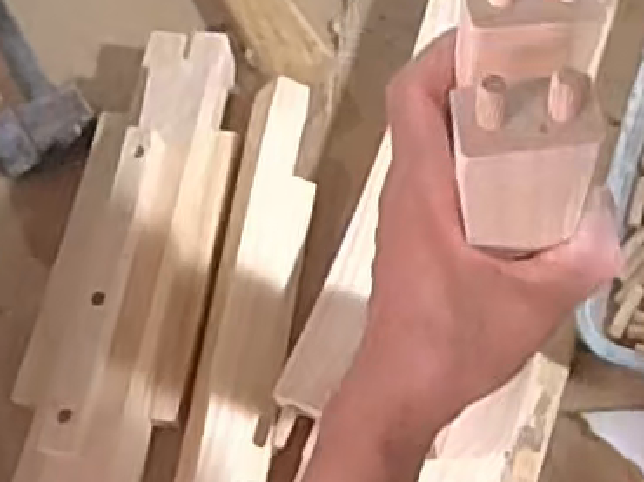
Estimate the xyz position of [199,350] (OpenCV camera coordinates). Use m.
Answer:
(-0.086, 0.077, 0.748)

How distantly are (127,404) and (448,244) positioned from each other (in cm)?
35.3

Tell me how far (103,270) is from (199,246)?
79 millimetres

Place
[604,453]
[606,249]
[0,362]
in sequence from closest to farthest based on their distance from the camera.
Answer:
[606,249], [604,453], [0,362]

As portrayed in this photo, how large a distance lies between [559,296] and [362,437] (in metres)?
0.096

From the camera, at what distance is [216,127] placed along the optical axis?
81.2 centimetres

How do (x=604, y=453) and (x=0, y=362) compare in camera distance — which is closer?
(x=604, y=453)

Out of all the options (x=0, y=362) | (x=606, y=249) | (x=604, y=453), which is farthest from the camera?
(x=0, y=362)

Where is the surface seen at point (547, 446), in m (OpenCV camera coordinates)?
(0.153, 0.140, 0.707)

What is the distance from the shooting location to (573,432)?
711mm

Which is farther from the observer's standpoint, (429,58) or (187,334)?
(187,334)

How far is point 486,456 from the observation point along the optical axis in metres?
0.686

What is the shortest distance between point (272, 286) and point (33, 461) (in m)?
0.194

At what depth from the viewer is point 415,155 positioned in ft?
1.341

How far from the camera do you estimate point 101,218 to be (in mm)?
737

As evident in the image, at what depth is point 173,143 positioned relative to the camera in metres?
0.747

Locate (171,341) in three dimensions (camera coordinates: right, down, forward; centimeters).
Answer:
(-10.4, 7.0, 74.4)

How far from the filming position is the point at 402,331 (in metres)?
0.410

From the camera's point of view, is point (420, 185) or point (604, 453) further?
point (604, 453)

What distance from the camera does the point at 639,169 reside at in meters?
0.762

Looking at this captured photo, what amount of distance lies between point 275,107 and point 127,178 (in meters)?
0.127

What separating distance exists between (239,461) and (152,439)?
7.3 centimetres

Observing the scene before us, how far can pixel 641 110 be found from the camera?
0.757m
